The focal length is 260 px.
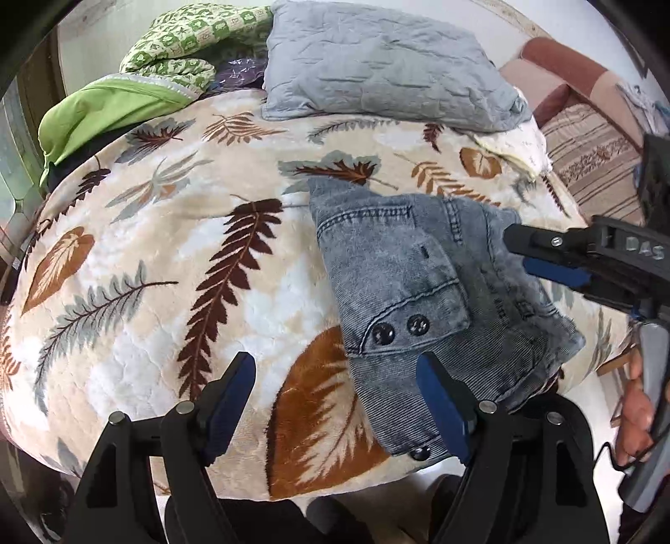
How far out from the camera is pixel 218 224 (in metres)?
0.246

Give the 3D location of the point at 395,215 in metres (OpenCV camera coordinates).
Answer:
(0.052, -0.062, 0.209)

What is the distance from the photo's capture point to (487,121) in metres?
0.436

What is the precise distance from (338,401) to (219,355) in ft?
0.318

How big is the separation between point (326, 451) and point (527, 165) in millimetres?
660

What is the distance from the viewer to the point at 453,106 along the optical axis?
42.4cm

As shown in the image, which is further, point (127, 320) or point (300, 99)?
point (300, 99)

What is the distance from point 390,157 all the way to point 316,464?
1.377ft

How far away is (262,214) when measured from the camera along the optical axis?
0.864 feet

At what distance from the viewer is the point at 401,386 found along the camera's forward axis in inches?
6.27

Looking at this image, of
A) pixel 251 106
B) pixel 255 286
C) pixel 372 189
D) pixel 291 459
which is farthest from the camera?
pixel 251 106

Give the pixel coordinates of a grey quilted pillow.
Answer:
[377, 63]

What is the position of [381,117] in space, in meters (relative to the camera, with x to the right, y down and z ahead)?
(0.102, -0.365, 0.458)

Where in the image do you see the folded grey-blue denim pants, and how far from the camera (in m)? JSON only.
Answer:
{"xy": [398, 268], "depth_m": 0.179}

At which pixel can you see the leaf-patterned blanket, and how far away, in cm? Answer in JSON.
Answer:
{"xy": [168, 272], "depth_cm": 20.6}

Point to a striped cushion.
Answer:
[595, 155]

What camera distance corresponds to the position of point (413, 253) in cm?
18.4

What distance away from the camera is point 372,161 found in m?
0.359

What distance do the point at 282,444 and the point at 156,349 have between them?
0.412ft

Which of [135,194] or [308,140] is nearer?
[135,194]

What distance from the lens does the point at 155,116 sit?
1.136 ft
